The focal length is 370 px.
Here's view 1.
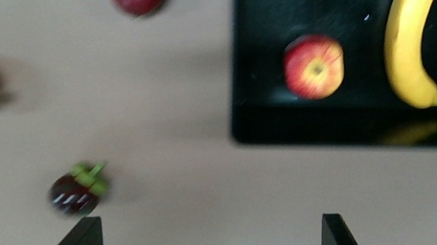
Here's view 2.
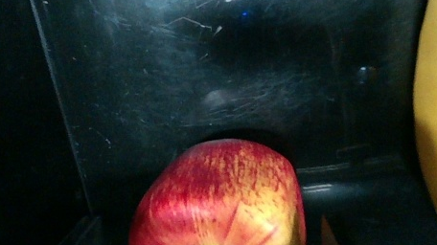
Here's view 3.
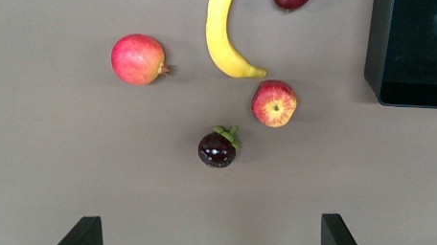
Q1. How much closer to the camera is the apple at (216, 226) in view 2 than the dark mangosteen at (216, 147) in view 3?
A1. 450 mm

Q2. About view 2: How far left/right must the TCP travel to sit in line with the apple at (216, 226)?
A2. Right by 3 mm

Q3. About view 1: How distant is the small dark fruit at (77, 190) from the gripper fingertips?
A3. ~349 mm

